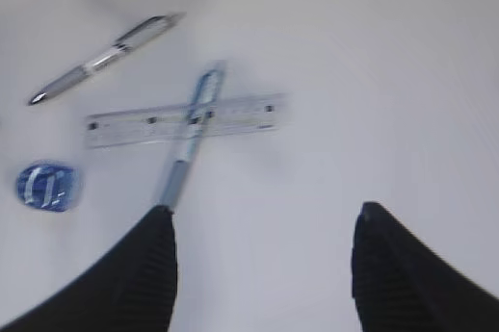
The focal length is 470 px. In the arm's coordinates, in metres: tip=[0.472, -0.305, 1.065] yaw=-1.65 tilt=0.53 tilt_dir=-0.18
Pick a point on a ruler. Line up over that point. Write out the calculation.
Ruler: at (248, 114)
Where the gripper would land: (234, 183)
Error right in the picture ≈ 0.012 m
Error up in the picture ≈ 0.057 m
Picture right, in the arm's axes = (cos(yaw), sin(yaw)) = (cos(-1.65), sin(-1.65)) = (-0.079, -0.997)
Picture up, in the arm's axes = (-sin(yaw), cos(yaw)) = (0.997, -0.079)
Move = error right × picture right + error up × picture up = 0.012 × (-0.079, -0.997) + 0.057 × (0.997, -0.079) = (0.056, -0.016) m
Target = tip + move = (0.472, -0.305) + (0.056, -0.016) = (0.528, -0.321) m
Distance to move = √(0.056² + (-0.016)²) = 0.058 m
Lined up before the move (within 0.02 m)? 0.058 ≥ 0.02, so no
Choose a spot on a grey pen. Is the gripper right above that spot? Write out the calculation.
Grey pen: at (155, 25)
Where the gripper would land: (234, 183)
Error right in the picture ≈ -0.068 m
Error up in the picture ≈ 0.136 m
Picture right, in the arm's axes = (cos(yaw), sin(yaw)) = (cos(-1.65), sin(-1.65)) = (-0.079, -0.997)
Picture up, in the arm's axes = (-sin(yaw), cos(yaw)) = (0.997, -0.079)
Move = error right × picture right + error up × picture up = -0.068 × (-0.079, -0.997) + 0.136 × (0.997, -0.079) = (0.141, 0.057) m
Target = tip + move = (0.472, -0.305) + (0.141, 0.057) = (0.613, -0.248) m
Distance to move = √(0.141² + 0.057²) = 0.152 m
Lined up (within 0.02 m)? 0.152 ≥ 0.02, so no
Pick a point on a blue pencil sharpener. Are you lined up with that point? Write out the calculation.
Blue pencil sharpener: at (46, 185)
Where the gripper would land: (234, 183)
Error right in the picture ≈ -0.146 m
Error up in the picture ≈ 0.000 m
Picture right, in the arm's axes = (cos(yaw), sin(yaw)) = (cos(-1.65), sin(-1.65)) = (-0.079, -0.997)
Picture up, in the arm's axes = (-sin(yaw), cos(yaw)) = (0.997, -0.079)
Move = error right × picture right + error up × picture up = -0.146 × (-0.079, -0.997) + 0.000 × (0.997, -0.079) = (0.012, 0.146) m
Target = tip + move = (0.472, -0.305) + (0.012, 0.146) = (0.484, -0.159) m
Distance to move = √(0.012² + 0.146²) = 0.146 m
Lined up (within 0.02 m)? 0.146 ≥ 0.02, so no
